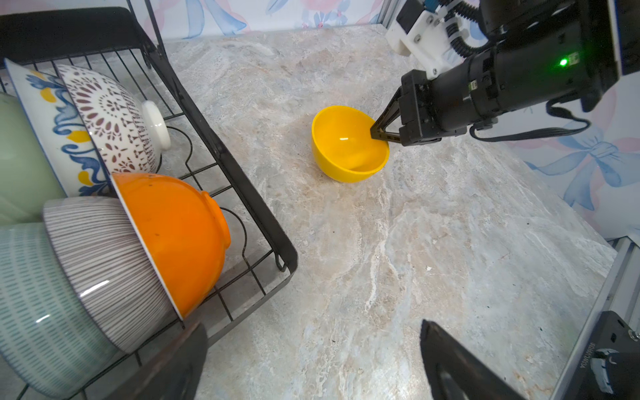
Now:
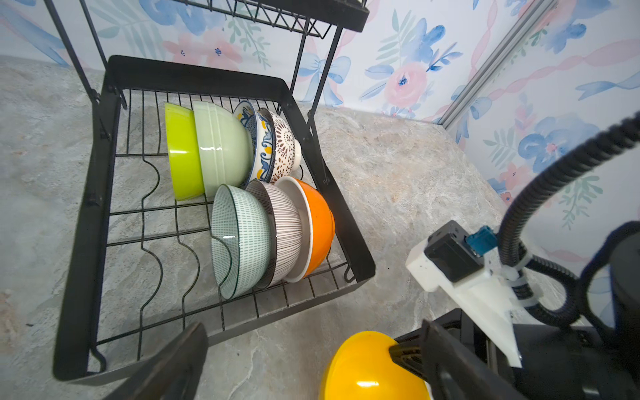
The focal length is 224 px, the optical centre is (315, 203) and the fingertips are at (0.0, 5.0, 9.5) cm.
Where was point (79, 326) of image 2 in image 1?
out of view
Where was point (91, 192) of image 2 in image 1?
out of view
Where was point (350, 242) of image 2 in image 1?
[266, 223]
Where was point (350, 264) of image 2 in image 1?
[276, 250]
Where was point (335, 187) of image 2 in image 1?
[229, 155]
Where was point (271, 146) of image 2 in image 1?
[83, 128]
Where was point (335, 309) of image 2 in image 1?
[270, 312]
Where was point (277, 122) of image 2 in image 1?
[76, 83]
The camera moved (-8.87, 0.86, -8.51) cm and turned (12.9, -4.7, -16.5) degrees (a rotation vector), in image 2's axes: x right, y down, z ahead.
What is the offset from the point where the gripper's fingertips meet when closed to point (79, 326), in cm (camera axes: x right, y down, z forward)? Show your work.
Same point in image 1: out of view, so can't triangulate
Estimated depth ≈ 17.8 cm
Right of the camera ≈ -18.8 cm
Down from the camera ≈ 9.2 cm
Offset = (right, down, depth) − fingertips = (-18.8, 9.2, 17.8) − (0.0, 5.0, 9.5) = (-18.8, 4.2, 8.3) cm
Between the fingers? no
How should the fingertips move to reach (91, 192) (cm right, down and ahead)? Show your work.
Same point in image 1: out of view, so can't triangulate
Estimated depth ≈ 21.8 cm
Right of the camera = (x − centre x) × depth / focal length = (91 − 315) × 21.8 / 224 = -21.8 cm
Down from the camera = (y − centre y) × depth / focal length = (192 − 203) × 21.8 / 224 = -1.1 cm
Offset = (right, down, depth) − fingertips = (-21.8, -1.1, 21.8) − (0.0, 5.0, 9.5) = (-21.8, -6.1, 12.3) cm
Between the fingers? no
